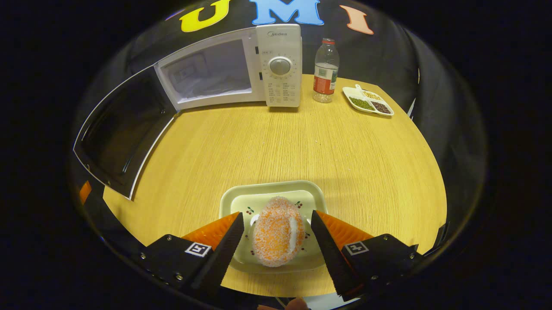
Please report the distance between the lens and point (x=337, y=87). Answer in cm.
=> roughly 40.0 centimetres
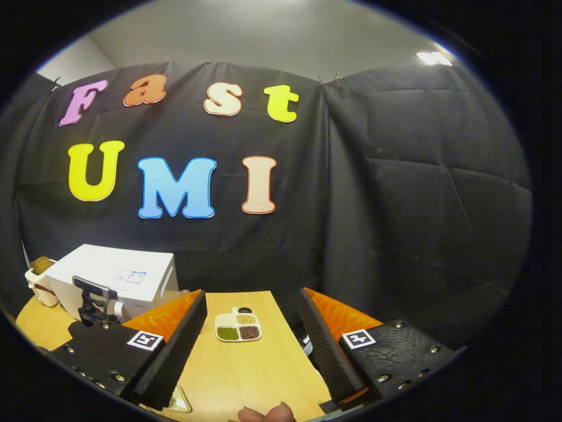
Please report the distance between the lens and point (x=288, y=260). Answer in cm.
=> roughly 88.2 centimetres
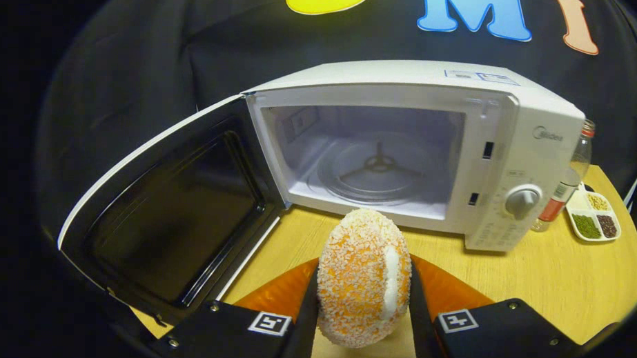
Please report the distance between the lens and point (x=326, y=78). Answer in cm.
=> roughly 26.0 centimetres
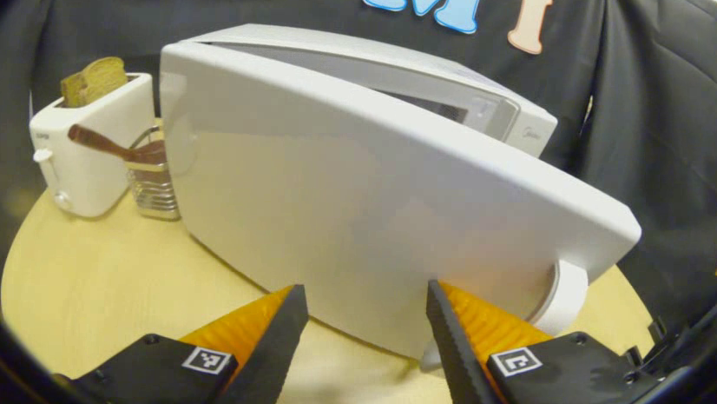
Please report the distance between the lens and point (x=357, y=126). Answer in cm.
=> roughly 11.9 centimetres
